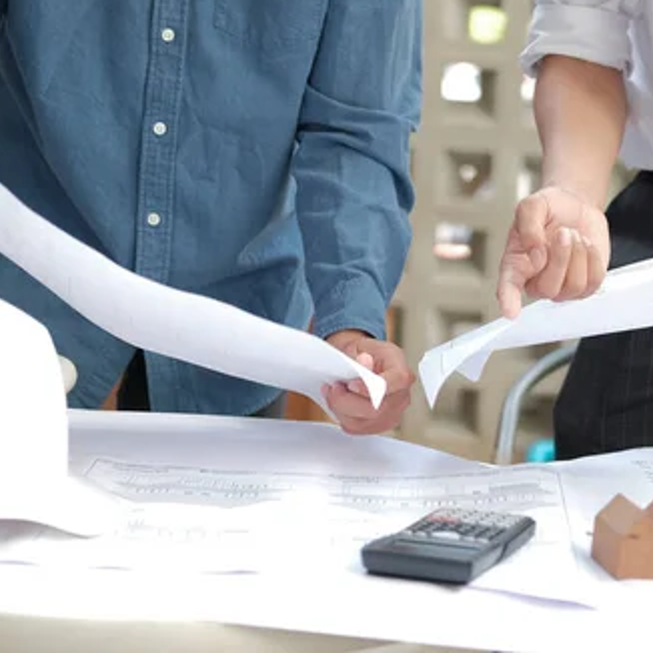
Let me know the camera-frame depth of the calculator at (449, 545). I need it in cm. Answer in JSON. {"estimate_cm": 153.1}
